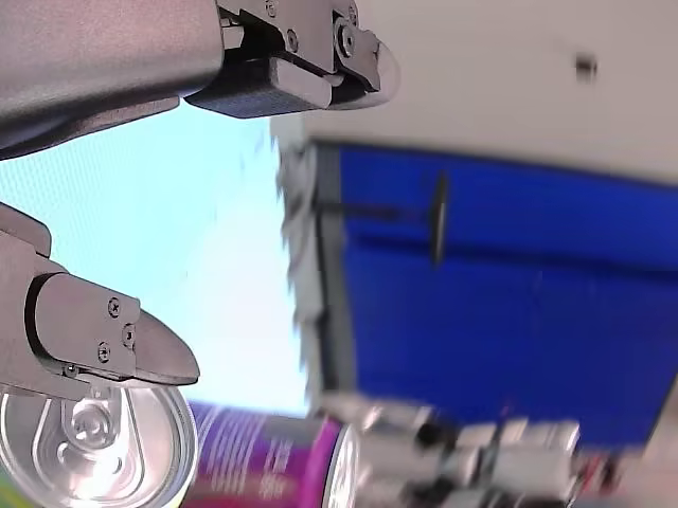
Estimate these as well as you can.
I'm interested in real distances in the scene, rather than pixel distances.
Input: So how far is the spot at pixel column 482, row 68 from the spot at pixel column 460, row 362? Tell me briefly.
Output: Just about 1.54 m.
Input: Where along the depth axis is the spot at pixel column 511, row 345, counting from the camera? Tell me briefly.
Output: 3.16 m, roughly.
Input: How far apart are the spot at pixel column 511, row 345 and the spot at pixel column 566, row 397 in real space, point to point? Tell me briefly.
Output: Just about 0.48 m.
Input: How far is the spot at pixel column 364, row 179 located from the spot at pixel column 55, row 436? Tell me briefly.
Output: Around 2.66 m, point to point.
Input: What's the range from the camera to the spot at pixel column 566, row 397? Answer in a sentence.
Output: The camera is 3.30 m from the spot at pixel column 566, row 397.
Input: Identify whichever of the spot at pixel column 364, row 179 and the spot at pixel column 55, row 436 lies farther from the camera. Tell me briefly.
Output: Farther: the spot at pixel column 364, row 179
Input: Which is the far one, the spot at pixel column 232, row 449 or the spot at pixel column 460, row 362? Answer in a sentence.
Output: It would be the spot at pixel column 460, row 362.
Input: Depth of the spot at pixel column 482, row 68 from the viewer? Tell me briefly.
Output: Depth: 2.30 m.
